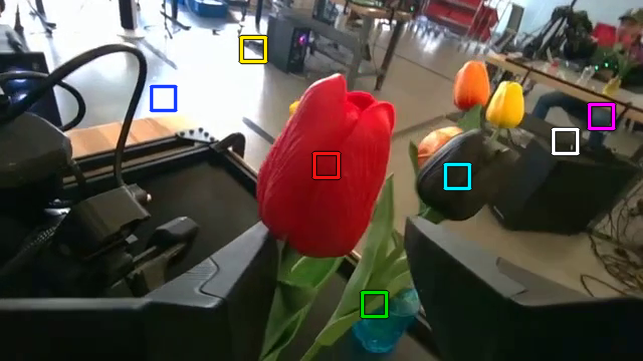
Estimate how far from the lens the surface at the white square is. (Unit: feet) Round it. 7 ft
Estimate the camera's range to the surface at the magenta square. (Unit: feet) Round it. 8 ft
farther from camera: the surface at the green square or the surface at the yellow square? the surface at the yellow square
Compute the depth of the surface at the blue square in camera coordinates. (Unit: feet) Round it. 8 ft
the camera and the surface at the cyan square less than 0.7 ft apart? yes
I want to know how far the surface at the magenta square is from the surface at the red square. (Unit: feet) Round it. 10 ft
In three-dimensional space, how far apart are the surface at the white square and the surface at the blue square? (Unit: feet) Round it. 9 ft
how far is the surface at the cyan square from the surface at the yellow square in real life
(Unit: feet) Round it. 13 ft
